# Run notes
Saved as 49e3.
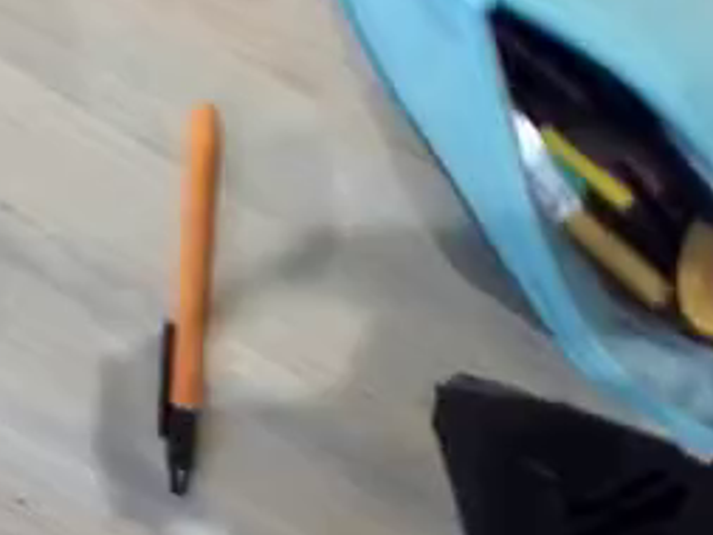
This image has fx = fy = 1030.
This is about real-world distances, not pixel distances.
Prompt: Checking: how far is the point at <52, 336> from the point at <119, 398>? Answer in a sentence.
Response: I get 3.5cm.

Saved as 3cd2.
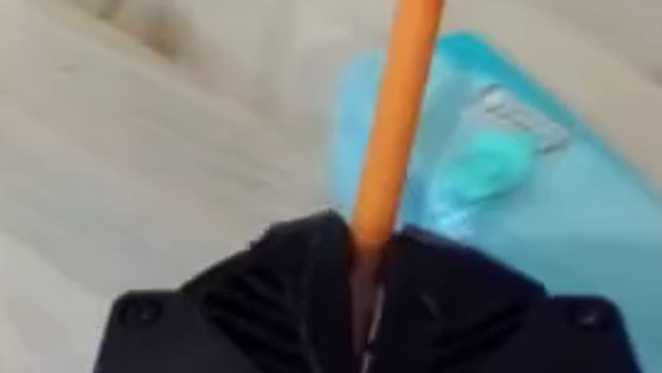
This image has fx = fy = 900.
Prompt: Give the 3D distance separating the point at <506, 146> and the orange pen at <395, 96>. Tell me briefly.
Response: ~7.6cm

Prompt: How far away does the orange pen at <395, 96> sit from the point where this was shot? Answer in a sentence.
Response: It's 19.5cm away.

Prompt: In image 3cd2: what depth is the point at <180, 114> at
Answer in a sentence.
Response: I'd estimate 35.7cm.

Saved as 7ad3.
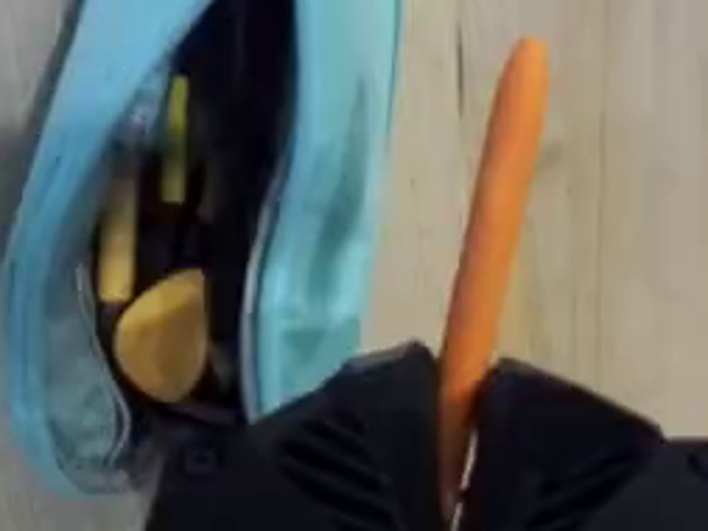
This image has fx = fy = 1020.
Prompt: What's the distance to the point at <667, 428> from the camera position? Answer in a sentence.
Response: I'd estimate 45.1cm.

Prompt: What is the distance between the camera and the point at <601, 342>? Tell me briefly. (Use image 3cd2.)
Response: Somewhere near 15.4cm.

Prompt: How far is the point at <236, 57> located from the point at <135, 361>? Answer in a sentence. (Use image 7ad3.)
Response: That's roughly 9.4cm.

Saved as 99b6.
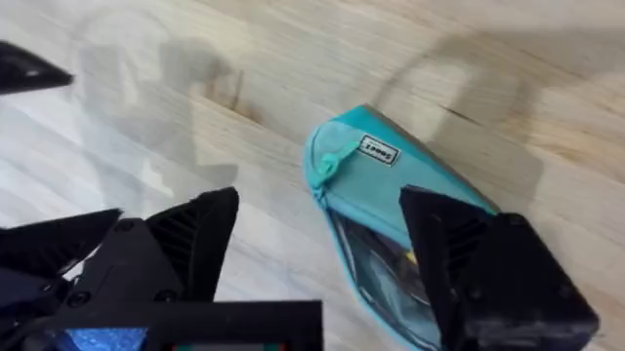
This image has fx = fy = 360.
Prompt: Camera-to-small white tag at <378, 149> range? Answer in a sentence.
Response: The camera is 29.6cm from the small white tag at <378, 149>.

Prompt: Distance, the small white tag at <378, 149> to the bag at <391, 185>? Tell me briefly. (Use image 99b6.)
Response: Looks like 3.5cm.

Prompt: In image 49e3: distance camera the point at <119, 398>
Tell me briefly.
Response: Estimated at 38.4cm.

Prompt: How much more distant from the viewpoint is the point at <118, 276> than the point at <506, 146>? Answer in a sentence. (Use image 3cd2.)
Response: That's about 9.1cm.

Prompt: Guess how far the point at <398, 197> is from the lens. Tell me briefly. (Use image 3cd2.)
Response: Maybe 19.5cm.

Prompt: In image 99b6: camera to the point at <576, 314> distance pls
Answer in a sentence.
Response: The depth is 8.4cm.

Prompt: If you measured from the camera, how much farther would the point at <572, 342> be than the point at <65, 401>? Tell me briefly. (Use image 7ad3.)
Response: 15.6cm behind.

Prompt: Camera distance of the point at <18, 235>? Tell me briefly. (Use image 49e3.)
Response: 38.3cm or so.

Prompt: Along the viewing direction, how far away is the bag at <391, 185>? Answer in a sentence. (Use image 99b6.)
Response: I'd say 27.7cm.

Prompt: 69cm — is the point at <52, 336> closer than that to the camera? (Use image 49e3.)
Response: yes

